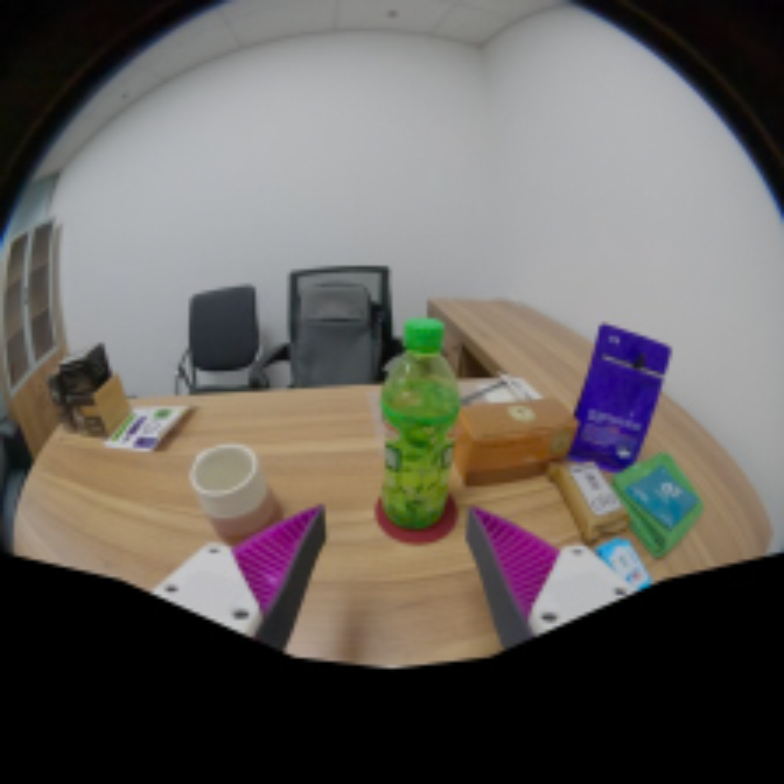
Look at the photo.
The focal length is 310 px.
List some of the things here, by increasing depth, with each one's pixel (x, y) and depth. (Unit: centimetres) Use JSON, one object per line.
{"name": "green plastic bottle", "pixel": [418, 390], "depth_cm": 21.8}
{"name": "brown snack package", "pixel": [596, 512], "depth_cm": 24.8}
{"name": "white ceramic cup", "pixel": [229, 484], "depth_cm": 28.9}
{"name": "dark red coaster", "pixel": [446, 523], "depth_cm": 29.3}
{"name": "purple pouch", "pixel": [624, 376], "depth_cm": 30.9}
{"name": "brown cardboard box", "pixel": [495, 442], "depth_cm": 31.1}
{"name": "white booklet", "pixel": [148, 425], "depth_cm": 42.4}
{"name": "black mesh office chair", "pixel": [316, 299], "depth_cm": 104.3}
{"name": "black chair", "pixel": [376, 285], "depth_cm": 118.5}
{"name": "black chair", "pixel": [222, 323], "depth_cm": 122.0}

